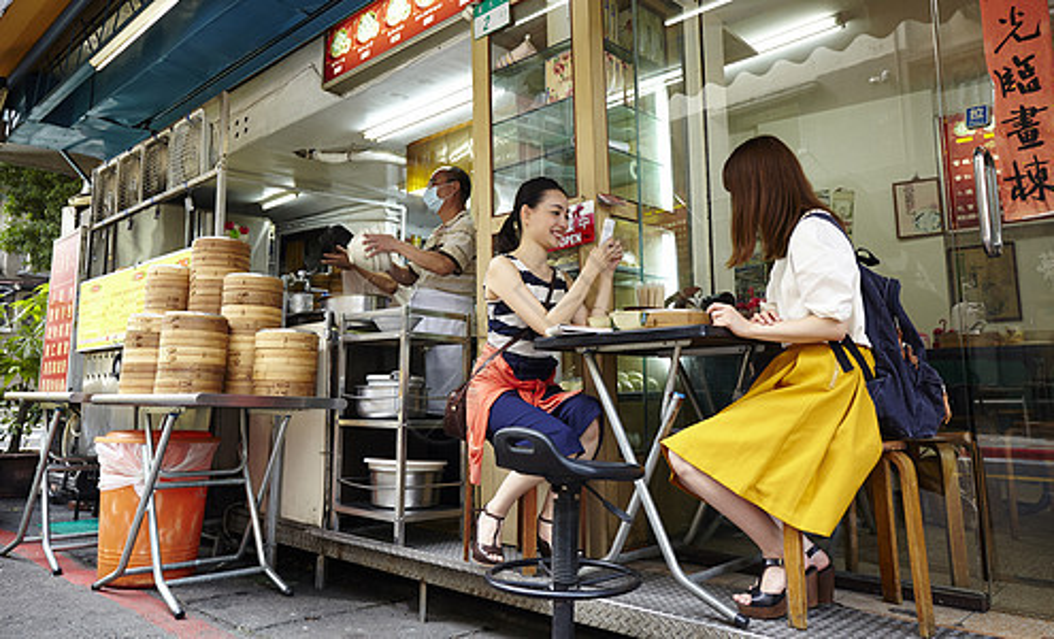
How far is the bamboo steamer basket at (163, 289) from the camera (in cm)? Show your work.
Edges: (162, 264), (162, 313)
True size ≈ 29.1 cm
Size in pixels = 313 − 264 = 49 px
Focal length ≈ 720 px
Depth = focal length × true size ÷ size in pixels = 720 × 29.1 ÷ 49 = 427.6 cm
